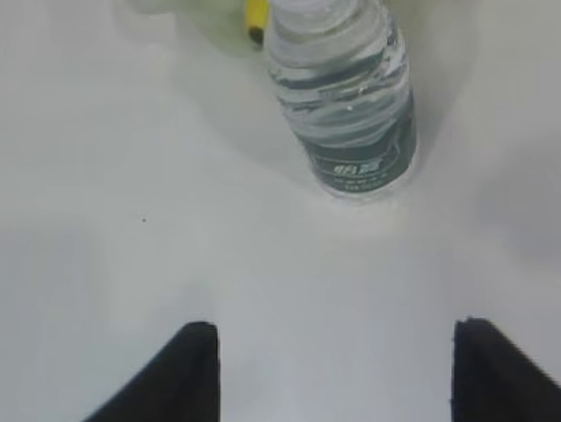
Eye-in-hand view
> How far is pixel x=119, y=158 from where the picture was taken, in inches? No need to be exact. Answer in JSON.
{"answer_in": 17}
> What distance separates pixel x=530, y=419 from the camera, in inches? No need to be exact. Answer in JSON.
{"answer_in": 3}
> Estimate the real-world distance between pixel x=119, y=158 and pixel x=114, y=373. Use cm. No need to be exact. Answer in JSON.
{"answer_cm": 13}
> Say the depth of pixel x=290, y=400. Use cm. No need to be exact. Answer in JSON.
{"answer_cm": 34}
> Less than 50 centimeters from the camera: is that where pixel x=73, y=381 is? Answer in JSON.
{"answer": true}
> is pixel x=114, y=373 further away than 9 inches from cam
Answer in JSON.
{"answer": true}
